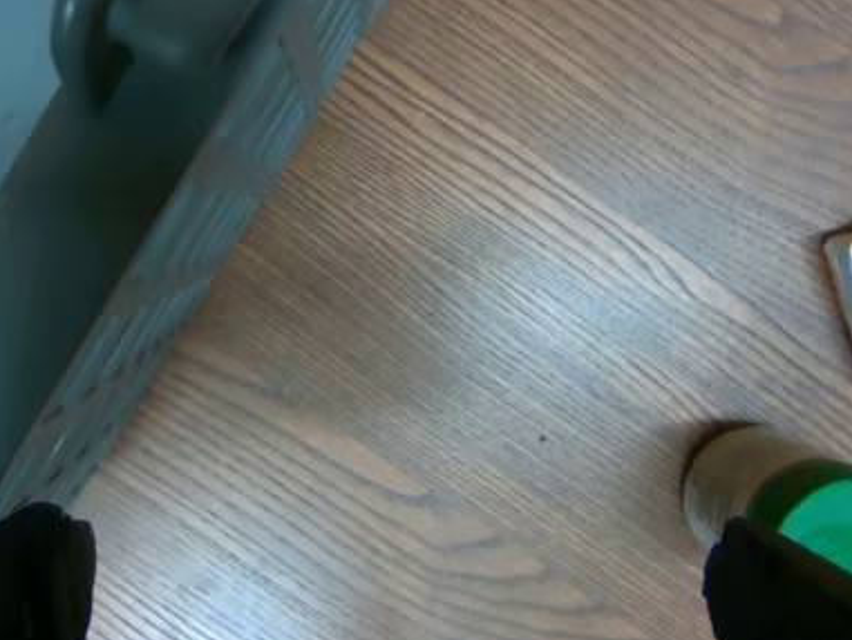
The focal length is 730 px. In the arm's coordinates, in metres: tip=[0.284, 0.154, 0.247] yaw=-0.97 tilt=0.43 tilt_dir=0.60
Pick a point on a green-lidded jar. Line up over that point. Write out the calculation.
Green-lidded jar: at (759, 477)
Going straight down, the gripper lands at: (389, 347)
Offset right in the image ≈ 0.151 m
Offset up in the image ≈ -0.044 m
Image right, in the arm's axes = (cos(yaw), sin(yaw)) = (cos(-0.97), sin(-0.97)) = (0.565, -0.825)
Image up, in the arm's axes = (-sin(yaw), cos(yaw)) = (0.825, 0.565)
Move = offset right × image right + offset up × image up = 0.151 × (0.565, -0.825) + (-0.044) × (0.825, 0.565) = (0.049, -0.149) m
Target = tip + move = (0.284, 0.154) + (0.049, -0.149) = (0.333, 0.005) m
Distance to move = √(0.049² + (-0.149)²) = 0.157 m
Lined up to begin with (within 0.02 m)? 0.157 ≥ 0.02, so no
